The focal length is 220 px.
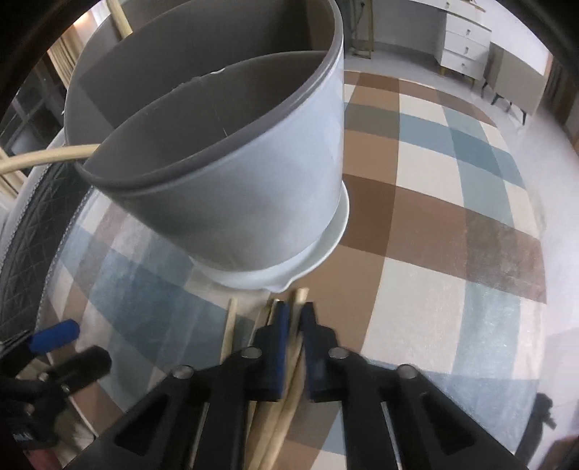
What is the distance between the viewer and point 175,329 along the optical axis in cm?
13.4

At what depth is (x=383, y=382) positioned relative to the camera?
0.213 feet

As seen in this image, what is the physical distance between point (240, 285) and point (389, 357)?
97mm

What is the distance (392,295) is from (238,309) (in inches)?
3.80

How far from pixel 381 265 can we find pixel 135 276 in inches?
7.75

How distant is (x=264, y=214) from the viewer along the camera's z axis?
2.90 inches

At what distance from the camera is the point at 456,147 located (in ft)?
0.563

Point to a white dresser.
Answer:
(463, 47)

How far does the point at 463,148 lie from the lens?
171 millimetres

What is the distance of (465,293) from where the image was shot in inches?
4.58

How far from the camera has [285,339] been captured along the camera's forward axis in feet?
0.296

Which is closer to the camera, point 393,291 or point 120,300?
point 393,291

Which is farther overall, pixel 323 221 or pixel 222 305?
pixel 222 305

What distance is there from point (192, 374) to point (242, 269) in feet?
0.198

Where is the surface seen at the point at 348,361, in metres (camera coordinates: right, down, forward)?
(0.019, 0.040, 0.073)

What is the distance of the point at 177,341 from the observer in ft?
0.427

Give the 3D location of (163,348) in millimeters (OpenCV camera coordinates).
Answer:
(-95, 70, 129)

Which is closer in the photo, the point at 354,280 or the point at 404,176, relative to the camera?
the point at 354,280
